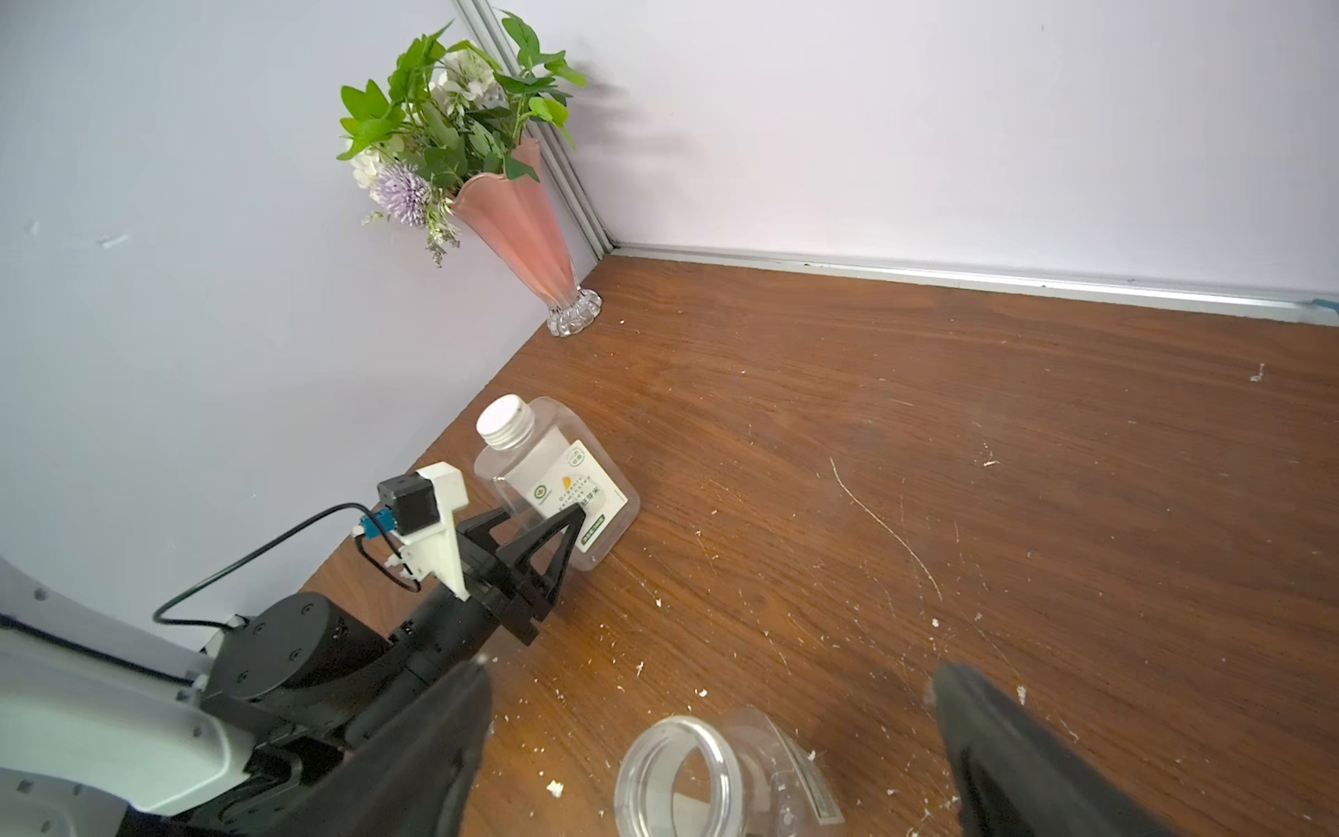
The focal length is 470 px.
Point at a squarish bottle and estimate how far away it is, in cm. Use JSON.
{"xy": [546, 466], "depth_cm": 37.7}
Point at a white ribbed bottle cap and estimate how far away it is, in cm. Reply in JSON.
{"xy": [504, 425], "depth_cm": 36.4}
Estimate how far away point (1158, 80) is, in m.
0.338
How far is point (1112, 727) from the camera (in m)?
0.266
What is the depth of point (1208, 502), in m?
0.317
